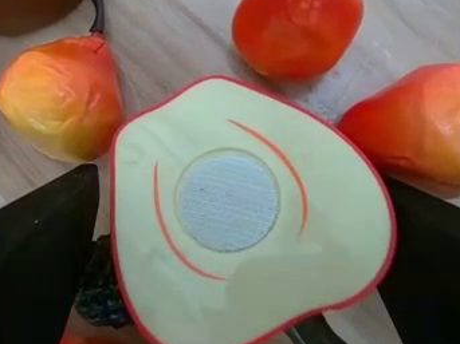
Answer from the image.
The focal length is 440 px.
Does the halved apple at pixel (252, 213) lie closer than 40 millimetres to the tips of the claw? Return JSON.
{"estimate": true}

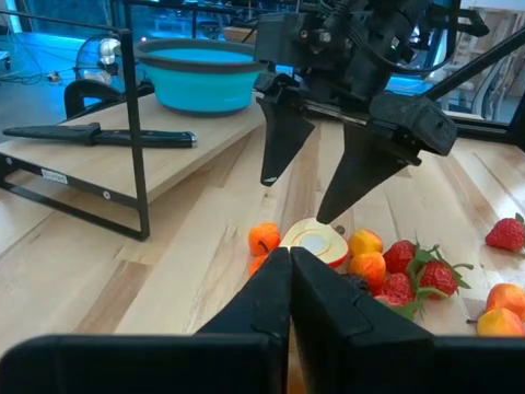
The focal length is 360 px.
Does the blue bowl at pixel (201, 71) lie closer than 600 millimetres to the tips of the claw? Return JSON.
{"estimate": true}

